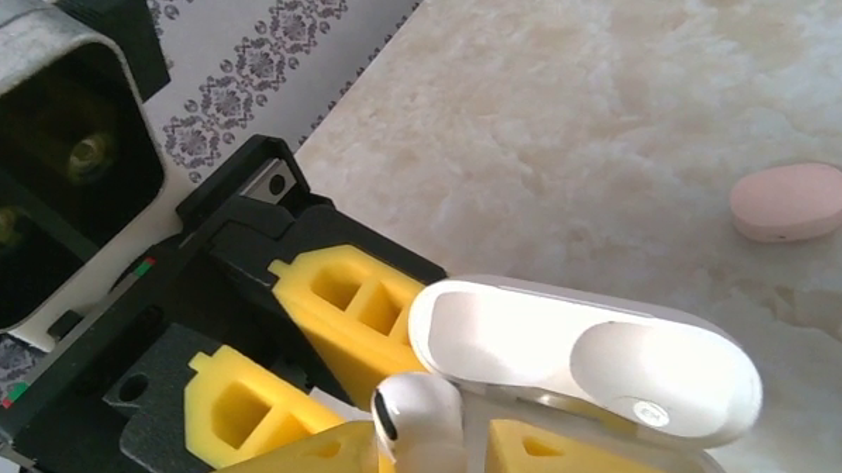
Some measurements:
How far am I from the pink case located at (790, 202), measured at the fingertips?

30.0 centimetres

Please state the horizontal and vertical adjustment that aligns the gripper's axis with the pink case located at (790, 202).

20.2 centimetres to the right and 4.3 centimetres down

